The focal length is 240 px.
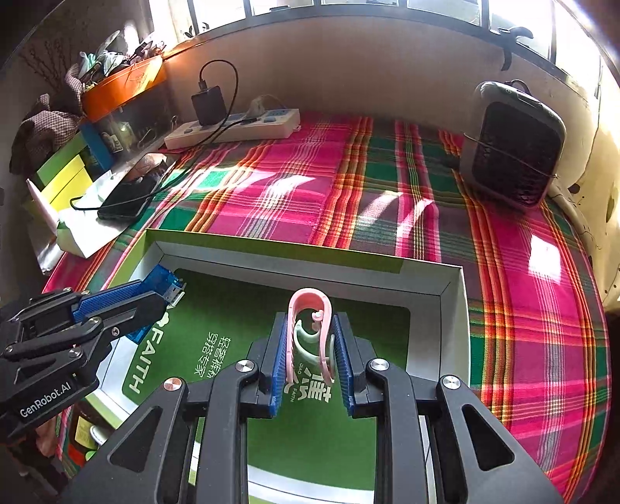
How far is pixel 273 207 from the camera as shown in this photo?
223 mm

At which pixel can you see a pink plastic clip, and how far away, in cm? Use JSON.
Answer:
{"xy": [310, 310], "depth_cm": 12.6}

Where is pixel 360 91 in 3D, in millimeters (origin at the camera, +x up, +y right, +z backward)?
(292, 90, -332)

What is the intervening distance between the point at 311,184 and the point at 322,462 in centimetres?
23.6

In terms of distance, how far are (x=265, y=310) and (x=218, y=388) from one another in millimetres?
91

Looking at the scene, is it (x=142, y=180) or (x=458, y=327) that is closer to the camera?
(x=458, y=327)

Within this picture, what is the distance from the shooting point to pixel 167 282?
137 millimetres

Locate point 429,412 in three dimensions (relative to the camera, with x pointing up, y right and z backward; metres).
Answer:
(-0.052, 0.042, -0.062)

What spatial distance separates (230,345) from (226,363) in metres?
0.012

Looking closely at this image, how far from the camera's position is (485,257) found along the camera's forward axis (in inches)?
6.57

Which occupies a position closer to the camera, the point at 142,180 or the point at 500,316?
the point at 500,316

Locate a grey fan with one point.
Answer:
(511,143)

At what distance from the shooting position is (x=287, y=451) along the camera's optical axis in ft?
0.333

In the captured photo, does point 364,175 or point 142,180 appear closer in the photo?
point 364,175

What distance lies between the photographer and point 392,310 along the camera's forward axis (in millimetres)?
147

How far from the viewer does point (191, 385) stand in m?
0.070

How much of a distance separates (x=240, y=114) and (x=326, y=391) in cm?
43.2

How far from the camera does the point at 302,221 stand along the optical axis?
8.14 inches

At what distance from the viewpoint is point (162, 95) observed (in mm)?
404

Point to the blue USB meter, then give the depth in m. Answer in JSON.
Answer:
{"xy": [164, 278], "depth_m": 0.137}
